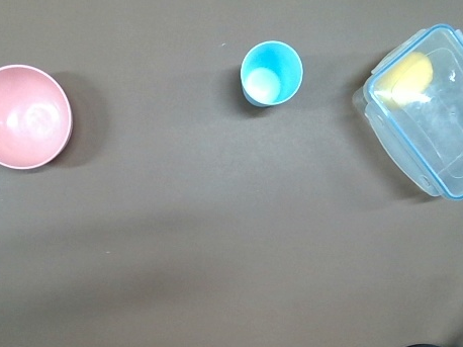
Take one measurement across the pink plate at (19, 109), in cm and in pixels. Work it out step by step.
Physical span ~ 13.6 cm
Edges: (20, 65), (20, 168)
Span in the image = 168 - 65 = 103 px
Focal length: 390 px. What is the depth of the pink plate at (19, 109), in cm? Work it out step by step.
Distance from the camera = focal length * physical span / span in the image = 390 * 13.6 / 103 = 51.5 cm
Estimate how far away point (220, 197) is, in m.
0.579
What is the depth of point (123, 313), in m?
0.601
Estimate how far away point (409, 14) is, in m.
0.544
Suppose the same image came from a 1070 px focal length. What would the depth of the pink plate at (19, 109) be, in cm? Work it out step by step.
Distance from the camera = focal length * physical span / span in the image = 1070 * 13.6 / 103 = 141.3 cm
